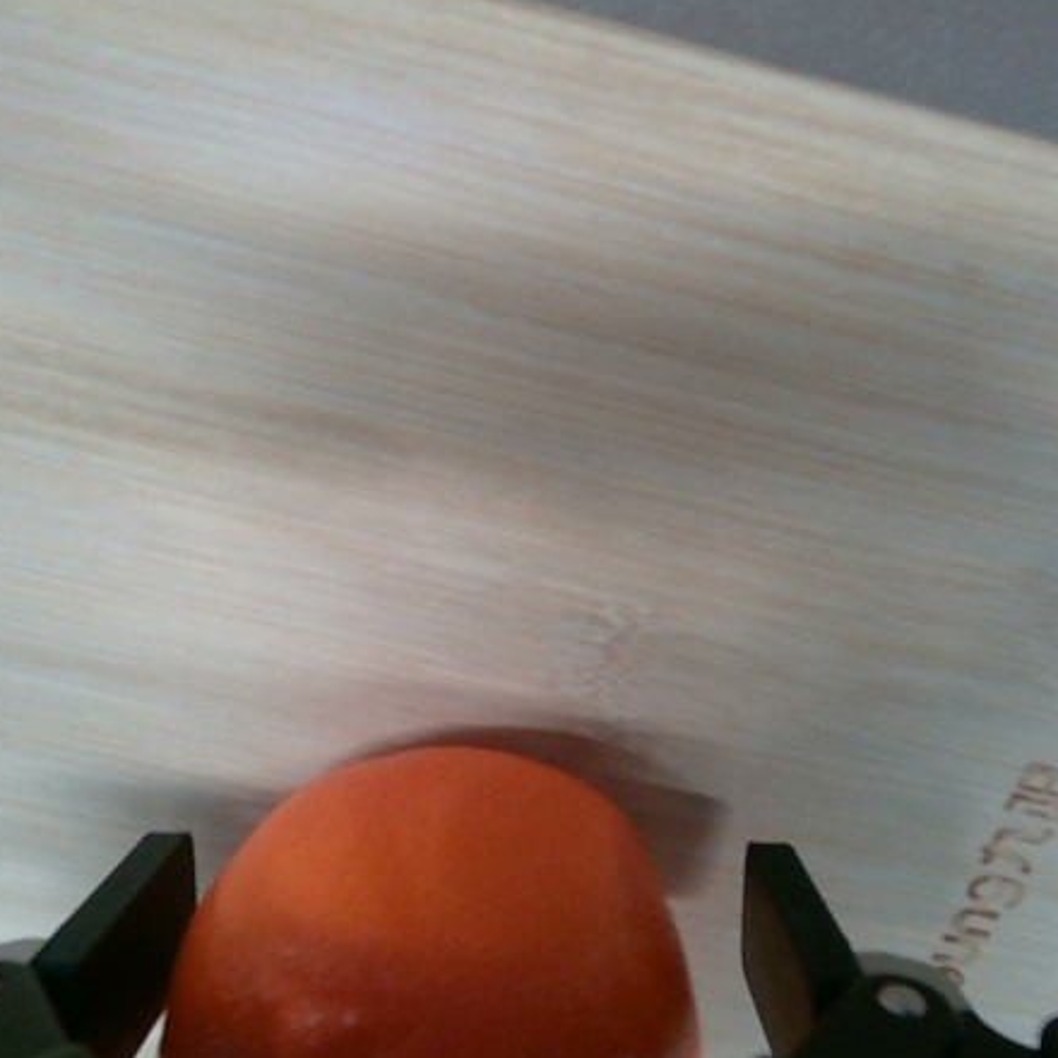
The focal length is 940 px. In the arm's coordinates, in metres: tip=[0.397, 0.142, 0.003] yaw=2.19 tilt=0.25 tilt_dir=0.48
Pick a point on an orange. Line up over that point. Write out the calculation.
Orange: at (438, 931)
Where the gripper would land: (470, 891)
Gap right in the picture ~ 0.001 m
Gap up in the picture ~ 0.029 m, after correcting for the viewing angle (in raw pixels, the point is below the landing spot)
Picture right, in the arm's axes = (cos(yaw), sin(yaw)) = (cos(2.19), sin(2.19)) = (-0.580, 0.814)
Picture up, in the arm's axes = (-sin(yaw), cos(yaw)) = (-0.814, -0.580)
Move = gap right * picture right + gap up * picture up = 0.001 * (-0.580, 0.814) + 0.029 * (-0.814, -0.580) = (-0.024, -0.016) m
New position = tip + move = (0.397, 0.142) + (-0.024, -0.016) = (0.373, 0.126) m
Length of the move = sqrt((-0.024)**2 + (-0.016)**2) = 0.029 m
Lined up already (within 0.02 m)? 0.029 >= 0.02, so no
